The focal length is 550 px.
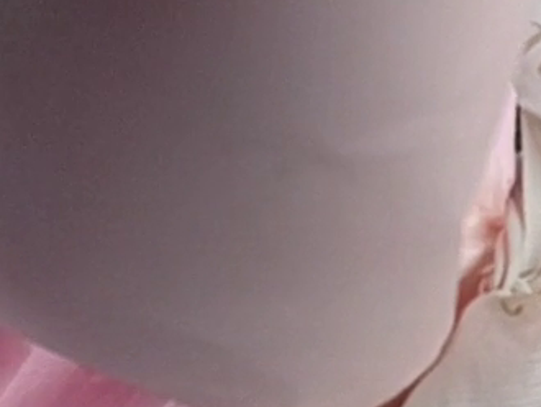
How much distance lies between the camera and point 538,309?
0.255 ft

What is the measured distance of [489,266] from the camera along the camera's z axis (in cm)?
8.4

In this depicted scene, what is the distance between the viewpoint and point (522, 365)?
74 millimetres

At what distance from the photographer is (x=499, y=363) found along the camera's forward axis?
75 mm

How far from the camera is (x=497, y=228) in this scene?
0.271 ft

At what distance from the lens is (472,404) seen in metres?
0.073

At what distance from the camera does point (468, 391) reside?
0.244 ft

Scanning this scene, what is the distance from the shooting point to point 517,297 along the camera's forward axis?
0.080 m
